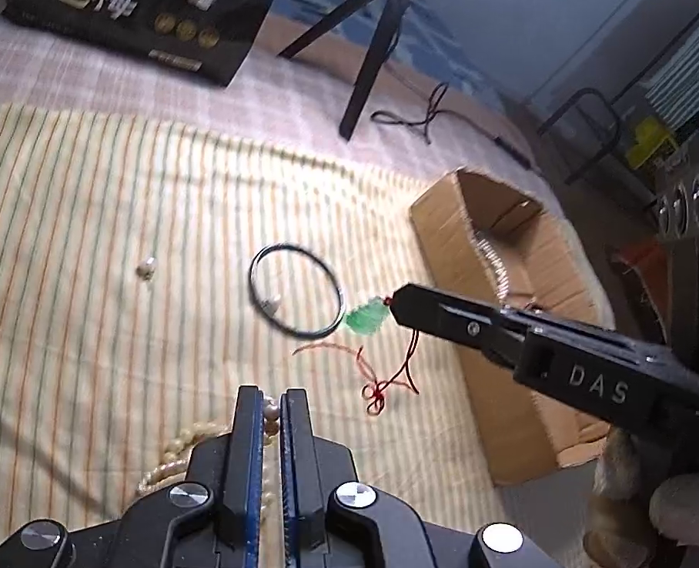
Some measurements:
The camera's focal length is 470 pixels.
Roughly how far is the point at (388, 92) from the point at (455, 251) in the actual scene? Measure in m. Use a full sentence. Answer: The distance from the point at (388, 92) to the point at (455, 251) is 0.294 m.
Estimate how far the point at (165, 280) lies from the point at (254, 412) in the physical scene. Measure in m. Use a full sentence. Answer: The distance from the point at (254, 412) to the point at (165, 280) is 0.188 m.
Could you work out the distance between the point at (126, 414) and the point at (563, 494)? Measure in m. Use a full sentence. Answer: Measured point to point, the point at (126, 414) and the point at (563, 494) are 0.373 m apart.
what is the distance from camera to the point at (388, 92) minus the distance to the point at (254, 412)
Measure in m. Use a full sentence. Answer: The difference in camera distance, the point at (388, 92) minus the point at (254, 412), is 0.469 m.
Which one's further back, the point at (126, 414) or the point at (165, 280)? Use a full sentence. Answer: In terms of distance to the camera, between the point at (126, 414) and the point at (165, 280) the larger belongs to the point at (165, 280).
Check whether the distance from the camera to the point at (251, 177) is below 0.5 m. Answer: yes
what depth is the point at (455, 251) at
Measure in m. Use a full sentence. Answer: The range from the camera to the point at (455, 251) is 0.375 m.
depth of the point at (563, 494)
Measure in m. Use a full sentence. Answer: In camera coordinates, the point at (563, 494) has a depth of 0.375 m.
